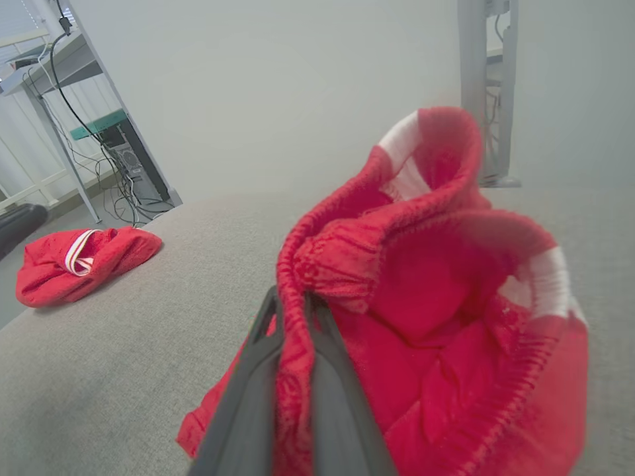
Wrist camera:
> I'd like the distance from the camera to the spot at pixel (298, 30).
around 62.1 centimeters
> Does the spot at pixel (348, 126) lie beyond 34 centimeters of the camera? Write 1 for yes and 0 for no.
1
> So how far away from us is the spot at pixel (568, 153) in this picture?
around 53.9 centimeters
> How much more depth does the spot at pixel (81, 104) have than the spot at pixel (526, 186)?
around 161.3 centimeters
